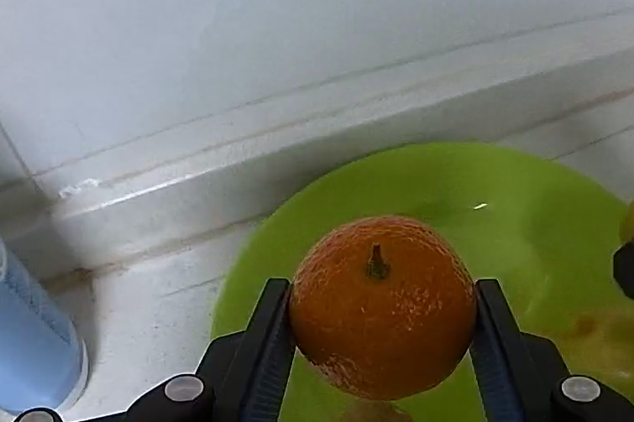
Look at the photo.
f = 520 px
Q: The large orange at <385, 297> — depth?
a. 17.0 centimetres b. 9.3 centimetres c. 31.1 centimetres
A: b
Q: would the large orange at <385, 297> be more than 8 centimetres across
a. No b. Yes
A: a
